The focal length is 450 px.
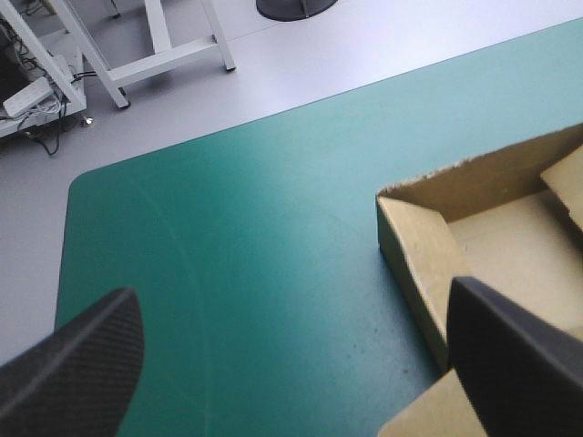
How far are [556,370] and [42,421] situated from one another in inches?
3.36

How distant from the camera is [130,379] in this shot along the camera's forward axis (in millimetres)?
112

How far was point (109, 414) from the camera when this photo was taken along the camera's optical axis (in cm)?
10.1

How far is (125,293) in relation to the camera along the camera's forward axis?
0.113m

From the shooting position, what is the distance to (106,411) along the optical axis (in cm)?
10.0

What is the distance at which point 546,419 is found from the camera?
0.254ft

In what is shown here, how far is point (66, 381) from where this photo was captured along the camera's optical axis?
8.5cm

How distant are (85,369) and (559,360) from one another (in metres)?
0.088

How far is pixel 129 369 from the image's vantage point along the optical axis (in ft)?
0.365

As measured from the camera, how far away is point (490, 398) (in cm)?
9.8

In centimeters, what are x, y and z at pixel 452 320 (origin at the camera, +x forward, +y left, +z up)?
(11.5, -4.2, -3.1)

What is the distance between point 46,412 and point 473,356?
8.8 cm

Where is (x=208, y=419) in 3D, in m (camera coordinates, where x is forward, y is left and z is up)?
(0.360, 0.063, -0.177)

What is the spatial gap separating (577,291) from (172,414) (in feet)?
1.119

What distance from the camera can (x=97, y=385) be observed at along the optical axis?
9.6 centimetres

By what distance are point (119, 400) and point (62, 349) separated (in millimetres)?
27

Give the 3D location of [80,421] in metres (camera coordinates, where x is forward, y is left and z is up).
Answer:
(0.089, 0.041, -0.044)

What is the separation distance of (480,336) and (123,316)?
0.270 feet
